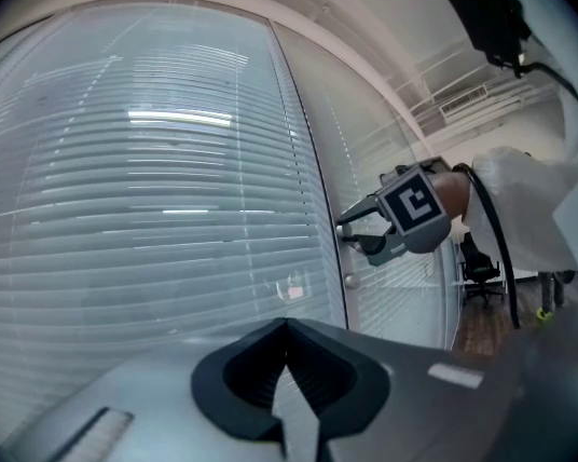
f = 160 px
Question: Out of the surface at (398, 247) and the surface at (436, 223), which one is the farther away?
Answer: The surface at (398, 247)

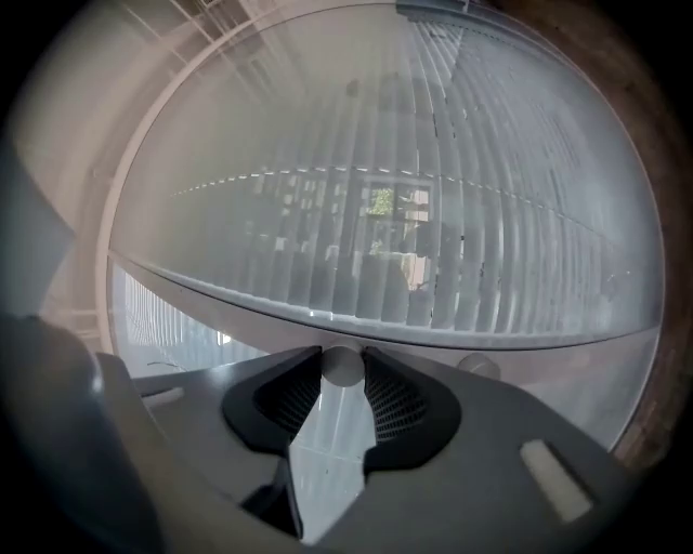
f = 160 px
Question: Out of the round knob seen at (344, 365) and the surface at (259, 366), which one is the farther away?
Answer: The round knob seen at (344, 365)

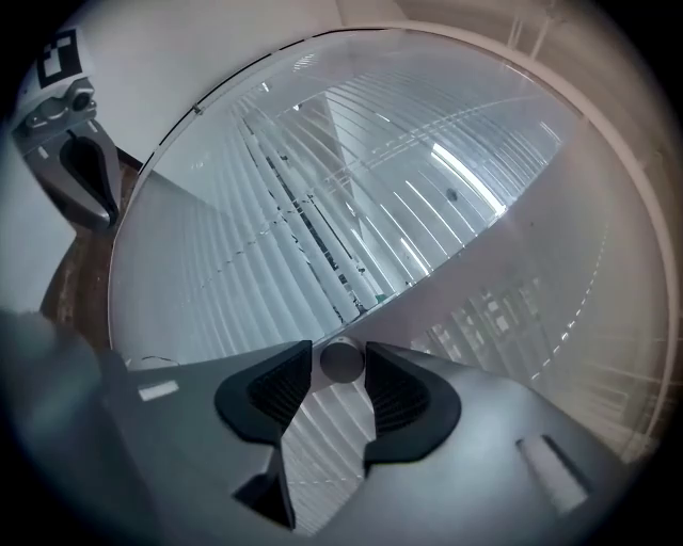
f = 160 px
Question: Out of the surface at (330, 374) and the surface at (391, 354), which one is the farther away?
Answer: The surface at (330, 374)

